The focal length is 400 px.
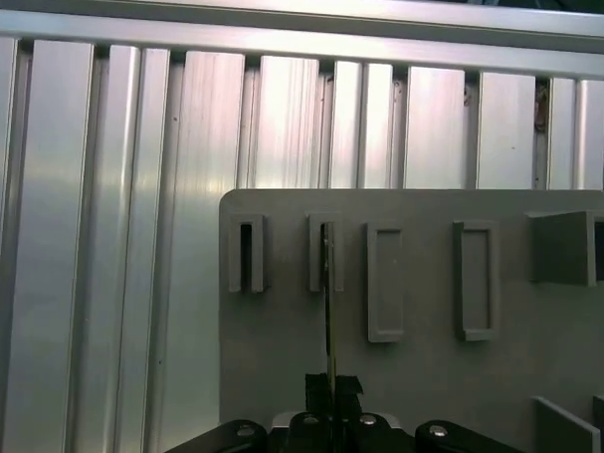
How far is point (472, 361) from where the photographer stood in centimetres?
19.9

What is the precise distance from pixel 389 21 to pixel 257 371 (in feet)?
0.648

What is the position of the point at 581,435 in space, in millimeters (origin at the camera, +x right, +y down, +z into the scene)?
(121, 91, 167)

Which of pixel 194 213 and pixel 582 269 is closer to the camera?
pixel 582 269

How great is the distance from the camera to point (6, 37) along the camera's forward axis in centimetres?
20.8

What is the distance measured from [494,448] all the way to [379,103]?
0.169 metres

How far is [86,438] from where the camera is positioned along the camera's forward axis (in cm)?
19.8

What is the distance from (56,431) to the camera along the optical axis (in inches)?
7.76

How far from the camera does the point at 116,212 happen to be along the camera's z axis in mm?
206

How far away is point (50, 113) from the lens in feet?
0.678

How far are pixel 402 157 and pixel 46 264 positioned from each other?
0.639ft

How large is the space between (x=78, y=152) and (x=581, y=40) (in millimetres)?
280

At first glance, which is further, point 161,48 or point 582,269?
point 161,48

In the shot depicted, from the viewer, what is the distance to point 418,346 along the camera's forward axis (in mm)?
198

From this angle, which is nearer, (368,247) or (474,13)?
(368,247)

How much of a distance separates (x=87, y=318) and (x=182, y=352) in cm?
5.3

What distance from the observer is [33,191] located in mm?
204

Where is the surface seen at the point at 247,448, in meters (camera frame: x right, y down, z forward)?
(-0.014, 0.057, 0.099)

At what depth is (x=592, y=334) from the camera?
20.2cm

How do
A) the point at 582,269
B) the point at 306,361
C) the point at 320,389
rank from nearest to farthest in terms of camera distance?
the point at 320,389, the point at 582,269, the point at 306,361

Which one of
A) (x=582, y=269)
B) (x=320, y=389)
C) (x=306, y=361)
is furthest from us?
(x=306, y=361)

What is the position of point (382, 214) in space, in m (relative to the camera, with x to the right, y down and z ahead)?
(0.041, -0.006, 0.201)

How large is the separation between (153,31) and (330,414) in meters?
0.205
